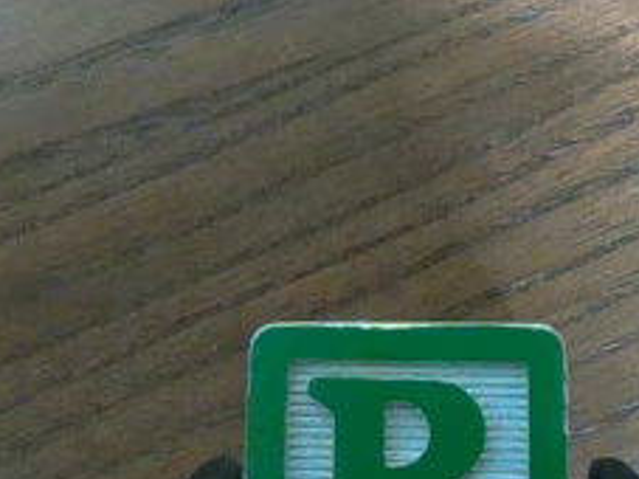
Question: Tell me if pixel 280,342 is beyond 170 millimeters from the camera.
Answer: Nope

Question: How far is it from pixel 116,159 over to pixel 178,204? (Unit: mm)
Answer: Approx. 10 millimeters

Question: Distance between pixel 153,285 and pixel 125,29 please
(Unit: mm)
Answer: Approx. 35 millimeters

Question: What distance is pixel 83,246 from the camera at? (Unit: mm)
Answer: Approx. 122 millimeters

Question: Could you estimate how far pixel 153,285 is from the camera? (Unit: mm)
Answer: Approx. 121 millimeters

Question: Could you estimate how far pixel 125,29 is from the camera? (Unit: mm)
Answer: Approx. 125 millimeters

